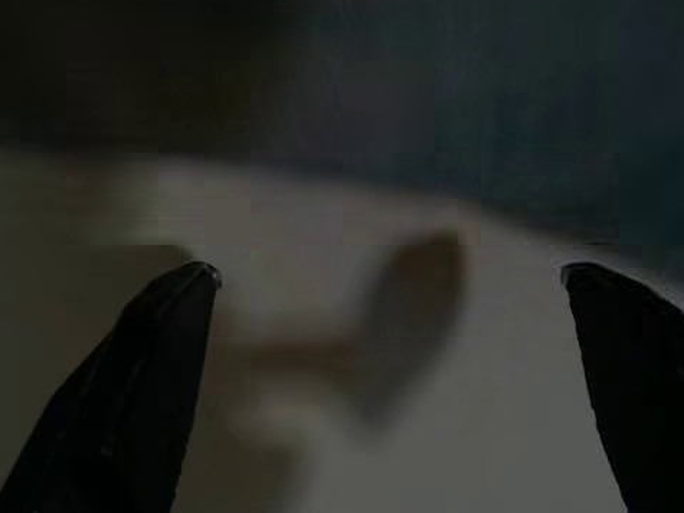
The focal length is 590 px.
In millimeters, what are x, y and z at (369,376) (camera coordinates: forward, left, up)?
(142, -6, -28)

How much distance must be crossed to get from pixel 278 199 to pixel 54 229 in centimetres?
4.2

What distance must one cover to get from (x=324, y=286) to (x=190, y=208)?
0.114 ft

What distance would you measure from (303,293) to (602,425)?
0.064 meters

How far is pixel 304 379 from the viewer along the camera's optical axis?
0.140 m

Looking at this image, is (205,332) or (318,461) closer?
(205,332)

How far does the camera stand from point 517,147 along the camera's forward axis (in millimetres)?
116

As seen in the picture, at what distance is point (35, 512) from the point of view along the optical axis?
0.062 metres

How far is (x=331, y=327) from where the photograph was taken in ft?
0.446

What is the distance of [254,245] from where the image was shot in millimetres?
121

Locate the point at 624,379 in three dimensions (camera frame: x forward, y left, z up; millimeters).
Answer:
(87, -42, -18)

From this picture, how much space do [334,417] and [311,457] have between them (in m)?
0.011

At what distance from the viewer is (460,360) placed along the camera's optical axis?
0.141 meters

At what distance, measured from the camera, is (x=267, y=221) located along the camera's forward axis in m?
0.120

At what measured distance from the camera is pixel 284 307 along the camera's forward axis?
131 millimetres

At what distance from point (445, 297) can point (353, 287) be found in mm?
21

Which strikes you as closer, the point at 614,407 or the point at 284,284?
the point at 614,407

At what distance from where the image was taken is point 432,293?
0.135 m

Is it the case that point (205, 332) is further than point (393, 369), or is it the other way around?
point (393, 369)

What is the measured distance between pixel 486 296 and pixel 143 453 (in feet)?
0.277

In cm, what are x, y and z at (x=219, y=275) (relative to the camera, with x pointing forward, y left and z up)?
(12.0, 2.5, -0.4)
